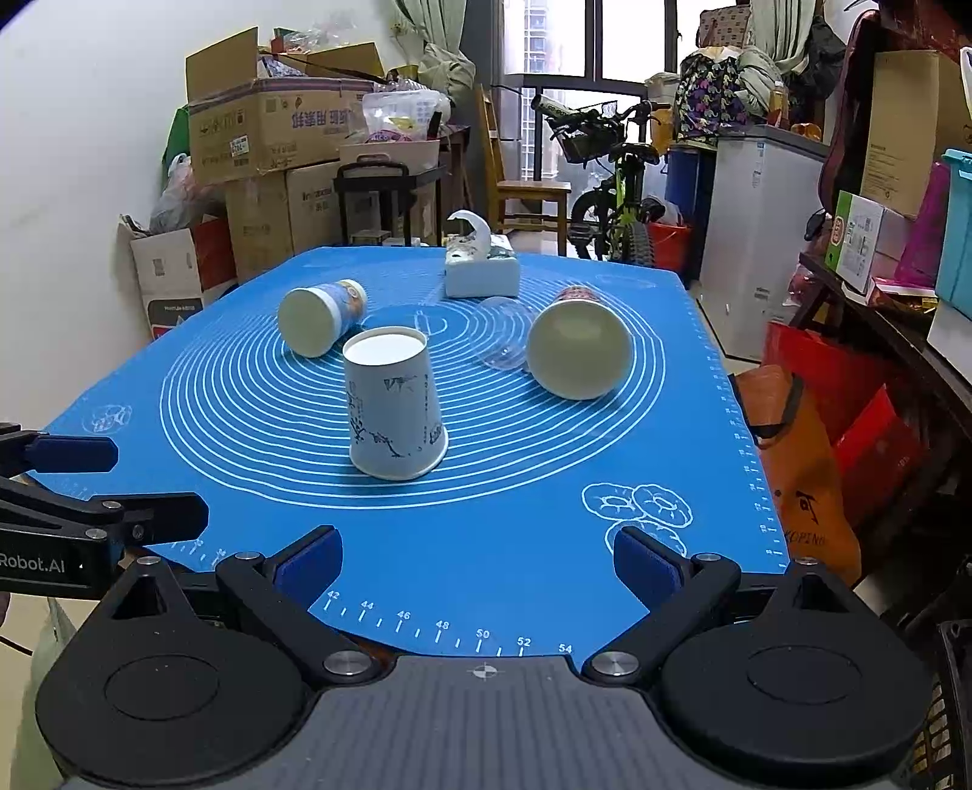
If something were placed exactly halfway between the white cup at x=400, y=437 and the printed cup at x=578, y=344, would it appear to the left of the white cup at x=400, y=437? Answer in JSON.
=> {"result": "no"}
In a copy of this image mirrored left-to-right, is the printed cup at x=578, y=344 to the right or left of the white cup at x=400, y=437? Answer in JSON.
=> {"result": "left"}
